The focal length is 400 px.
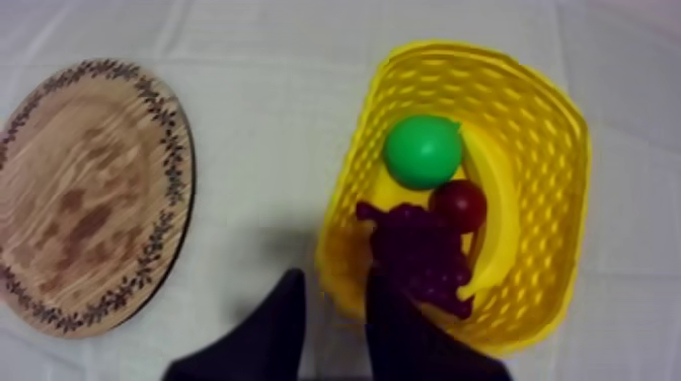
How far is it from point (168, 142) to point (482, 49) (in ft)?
0.945

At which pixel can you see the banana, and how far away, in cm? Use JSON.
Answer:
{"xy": [496, 218], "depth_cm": 31.4}

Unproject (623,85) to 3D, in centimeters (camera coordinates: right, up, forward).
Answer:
(34.2, 13.4, 39.5)

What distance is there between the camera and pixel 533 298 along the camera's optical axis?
0.261 meters

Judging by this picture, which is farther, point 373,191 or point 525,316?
point 373,191

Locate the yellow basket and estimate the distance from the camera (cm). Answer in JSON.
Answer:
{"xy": [552, 152], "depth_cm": 30.5}

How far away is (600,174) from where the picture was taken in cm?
36.5

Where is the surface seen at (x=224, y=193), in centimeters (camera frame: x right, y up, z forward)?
(-11.5, -0.1, 34.4)

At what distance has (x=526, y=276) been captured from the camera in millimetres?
286

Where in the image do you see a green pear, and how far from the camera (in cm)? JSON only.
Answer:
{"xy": [423, 150], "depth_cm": 29.6}

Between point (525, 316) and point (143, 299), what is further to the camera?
point (143, 299)

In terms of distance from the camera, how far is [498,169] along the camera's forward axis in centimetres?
34.5

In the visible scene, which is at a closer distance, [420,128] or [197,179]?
[420,128]

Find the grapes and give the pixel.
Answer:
(415, 253)

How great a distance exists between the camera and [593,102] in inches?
15.21

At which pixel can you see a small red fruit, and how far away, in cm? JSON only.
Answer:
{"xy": [458, 203], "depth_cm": 30.1}

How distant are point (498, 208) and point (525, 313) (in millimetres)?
98

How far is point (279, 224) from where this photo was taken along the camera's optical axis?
0.340m

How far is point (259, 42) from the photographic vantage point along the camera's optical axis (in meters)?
0.383

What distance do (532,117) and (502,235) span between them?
0.105 meters

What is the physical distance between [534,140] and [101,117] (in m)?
0.433

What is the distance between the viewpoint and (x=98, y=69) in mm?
362
